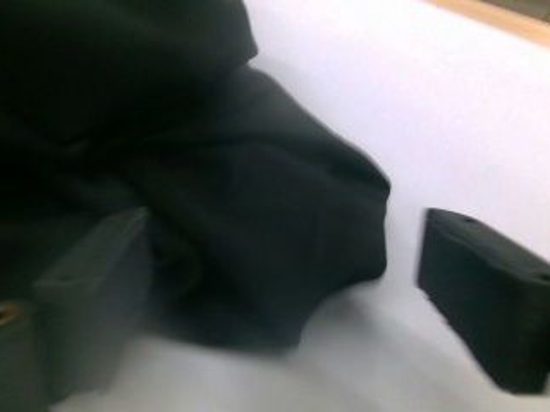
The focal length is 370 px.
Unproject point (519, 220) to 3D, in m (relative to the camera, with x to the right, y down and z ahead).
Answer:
(0.098, 0.006, 0.157)

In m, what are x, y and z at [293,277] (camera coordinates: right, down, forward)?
(0.005, 0.020, 0.108)

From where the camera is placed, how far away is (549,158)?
0.18m

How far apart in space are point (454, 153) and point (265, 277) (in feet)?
0.40

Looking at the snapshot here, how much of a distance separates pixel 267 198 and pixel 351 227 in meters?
0.03

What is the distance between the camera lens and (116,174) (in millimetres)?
139

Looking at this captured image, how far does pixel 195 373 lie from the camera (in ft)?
0.35

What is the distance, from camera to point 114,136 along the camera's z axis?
0.472ft

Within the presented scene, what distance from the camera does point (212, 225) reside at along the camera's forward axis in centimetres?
12.0

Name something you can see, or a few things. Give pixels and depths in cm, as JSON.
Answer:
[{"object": "cloth", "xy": [265, 232], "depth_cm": 12.0}]

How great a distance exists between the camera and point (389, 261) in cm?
12.6

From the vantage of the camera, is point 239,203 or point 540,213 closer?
point 239,203

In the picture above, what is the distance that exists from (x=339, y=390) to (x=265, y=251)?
45 millimetres

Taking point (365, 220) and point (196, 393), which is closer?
point (196, 393)

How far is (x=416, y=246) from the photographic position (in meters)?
0.14

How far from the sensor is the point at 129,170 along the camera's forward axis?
14.0 cm

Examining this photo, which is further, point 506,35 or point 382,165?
point 506,35

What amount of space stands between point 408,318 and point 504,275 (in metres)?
0.06
